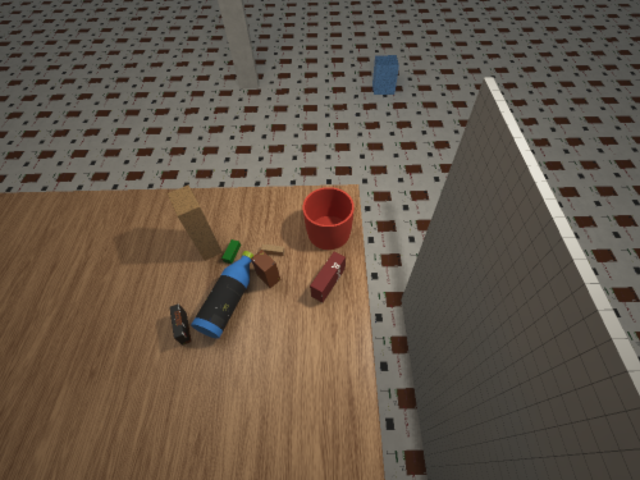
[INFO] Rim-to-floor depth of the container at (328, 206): 106 millimetres
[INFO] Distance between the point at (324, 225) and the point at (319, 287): 145 millimetres
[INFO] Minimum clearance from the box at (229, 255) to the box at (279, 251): 62 millimetres
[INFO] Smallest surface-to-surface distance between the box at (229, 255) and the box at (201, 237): 15 millimetres
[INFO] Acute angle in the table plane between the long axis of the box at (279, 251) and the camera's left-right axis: 10°
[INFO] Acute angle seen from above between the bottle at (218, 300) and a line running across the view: 70°
